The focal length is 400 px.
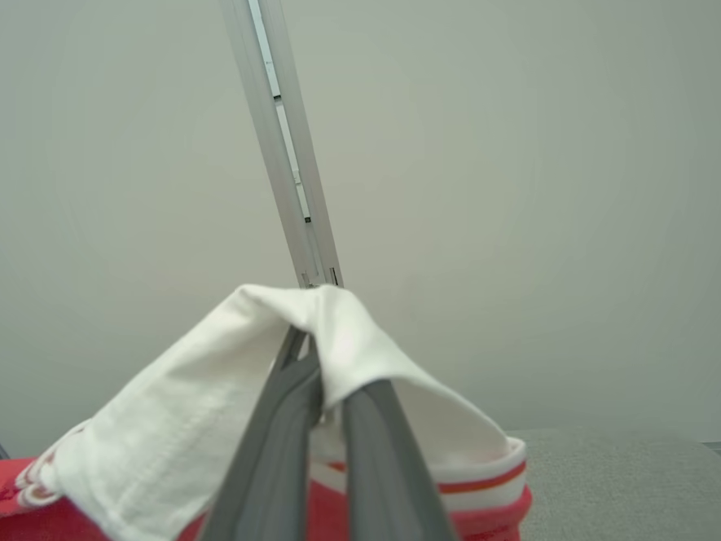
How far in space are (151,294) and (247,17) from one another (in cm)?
50.9

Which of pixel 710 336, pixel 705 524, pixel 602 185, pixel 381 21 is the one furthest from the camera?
pixel 710 336

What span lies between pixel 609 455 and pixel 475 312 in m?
0.290

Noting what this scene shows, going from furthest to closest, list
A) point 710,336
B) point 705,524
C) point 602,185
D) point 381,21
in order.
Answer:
1. point 710,336
2. point 602,185
3. point 381,21
4. point 705,524

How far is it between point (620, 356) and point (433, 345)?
0.305m

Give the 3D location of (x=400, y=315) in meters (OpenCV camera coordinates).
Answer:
(0.069, 0.080, 0.722)

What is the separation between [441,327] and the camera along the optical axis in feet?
2.372

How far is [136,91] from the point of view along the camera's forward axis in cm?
59.9

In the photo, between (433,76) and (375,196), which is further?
(375,196)

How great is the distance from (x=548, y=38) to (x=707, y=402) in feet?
2.163

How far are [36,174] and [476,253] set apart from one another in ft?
2.578

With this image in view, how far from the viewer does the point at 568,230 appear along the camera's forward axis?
64.4 centimetres

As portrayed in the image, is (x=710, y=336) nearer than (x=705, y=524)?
No

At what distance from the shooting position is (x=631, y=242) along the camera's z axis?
643 millimetres

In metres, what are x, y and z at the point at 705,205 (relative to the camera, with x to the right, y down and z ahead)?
(0.489, -0.092, 0.615)

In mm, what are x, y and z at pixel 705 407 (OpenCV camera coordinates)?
(593, 238, 741)

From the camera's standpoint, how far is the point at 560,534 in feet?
1.226

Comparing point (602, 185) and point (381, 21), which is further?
point (602, 185)

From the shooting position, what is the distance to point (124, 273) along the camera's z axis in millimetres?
723

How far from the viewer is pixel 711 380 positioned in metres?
0.719

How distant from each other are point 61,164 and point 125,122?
0.157 meters

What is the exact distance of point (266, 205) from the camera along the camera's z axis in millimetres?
657

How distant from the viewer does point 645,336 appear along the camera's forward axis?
0.698 meters
